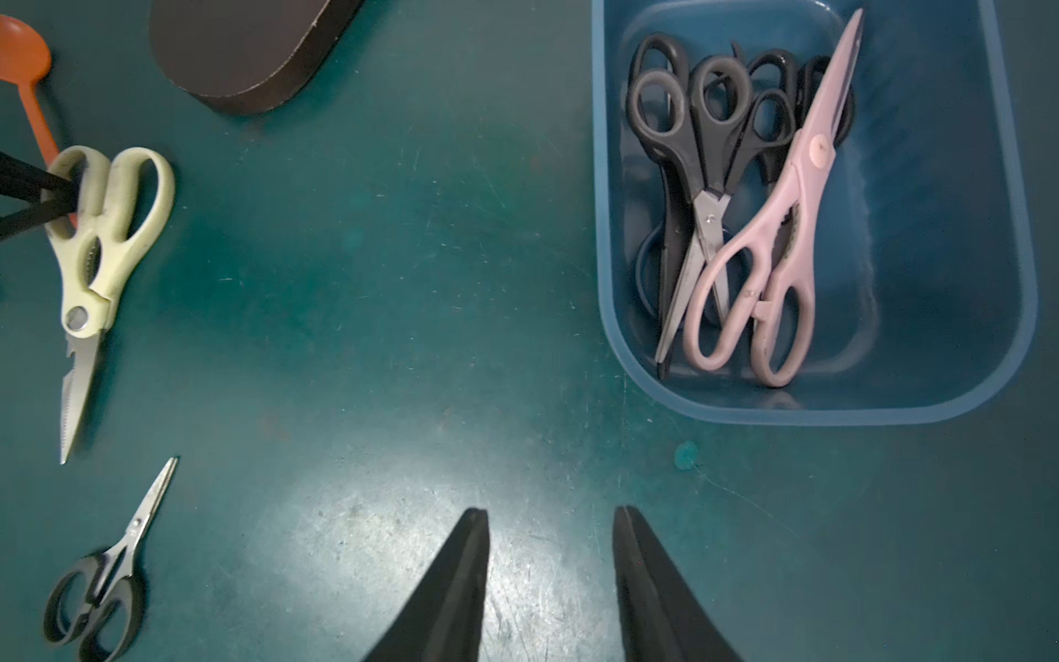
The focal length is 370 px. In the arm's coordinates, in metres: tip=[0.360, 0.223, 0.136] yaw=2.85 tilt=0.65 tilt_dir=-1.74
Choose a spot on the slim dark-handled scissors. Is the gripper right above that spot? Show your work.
Slim dark-handled scissors: at (108, 571)
Spot straight below the gripper: (558, 462)
Gap right in the picture ≈ -0.279 m
Gap up in the picture ≈ -0.066 m
Picture right, in the arm's axes = (cos(yaw), sin(yaw)) = (cos(2.85), sin(2.85)) = (-0.958, 0.287)
Picture up, in the arm's axes = (-sin(yaw), cos(yaw)) = (-0.287, -0.958)
Move = gap right × picture right + gap up × picture up = -0.279 × (-0.958, 0.287) + (-0.066) × (-0.287, -0.958) = (0.286, -0.017) m
Goal = tip + move = (0.360, 0.223) + (0.286, -0.017) = (0.646, 0.206) m
Length of the move = √(0.286² + (-0.017)²) = 0.287 m
Lined up (within 0.02 m)? 0.287 ≥ 0.02, so no
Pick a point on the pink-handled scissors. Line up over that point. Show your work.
Pink-handled scissors: at (796, 196)
Spot straight below the gripper: (558, 462)
Gap right in the picture ≈ 0.125 m
Gap up in the picture ≈ 0.133 m
Picture right, in the arm's axes = (cos(yaw), sin(yaw)) = (cos(2.85), sin(2.85)) = (-0.958, 0.287)
Picture up, in the arm's axes = (-sin(yaw), cos(yaw)) = (-0.287, -0.958)
Move = gap right × picture right + gap up × picture up = 0.125 × (-0.958, 0.287) + 0.133 × (-0.287, -0.958) = (-0.158, -0.092) m
Goal = tip + move = (0.360, 0.223) + (-0.158, -0.092) = (0.202, 0.131) m
Length of the move = √((-0.158)² + (-0.092)²) = 0.183 m
Lined up already (within 0.02 m)? 0.183 ≥ 0.02, so no
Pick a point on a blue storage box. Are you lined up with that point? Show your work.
Blue storage box: at (924, 251)
Spot straight below the gripper: (558, 462)
Gap right in the picture ≈ 0.180 m
Gap up in the picture ≈ 0.101 m
Picture right, in the arm's axes = (cos(yaw), sin(yaw)) = (cos(2.85), sin(2.85)) = (-0.958, 0.287)
Picture up, in the arm's axes = (-sin(yaw), cos(yaw)) = (-0.287, -0.958)
Move = gap right × picture right + gap up × picture up = 0.180 × (-0.958, 0.287) + 0.101 × (-0.287, -0.958) = (-0.201, -0.045) m
Goal = tip + move = (0.360, 0.223) + (-0.201, -0.045) = (0.159, 0.178) m
Length of the move = √((-0.201)² + (-0.045)²) = 0.206 m
Lined up (within 0.02 m)? 0.206 ≥ 0.02, so no
